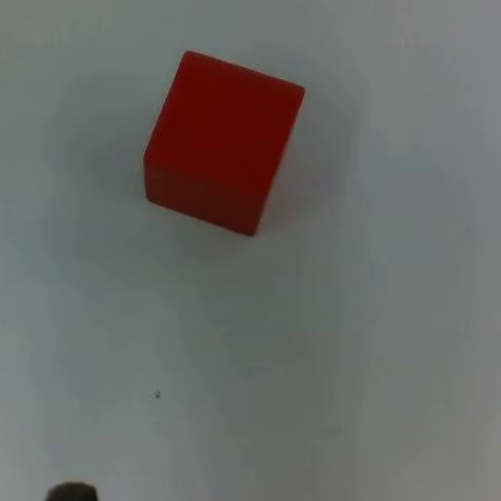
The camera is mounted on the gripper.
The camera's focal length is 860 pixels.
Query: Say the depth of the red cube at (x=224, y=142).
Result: 32.8 cm
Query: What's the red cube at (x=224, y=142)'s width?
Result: 4.9 cm
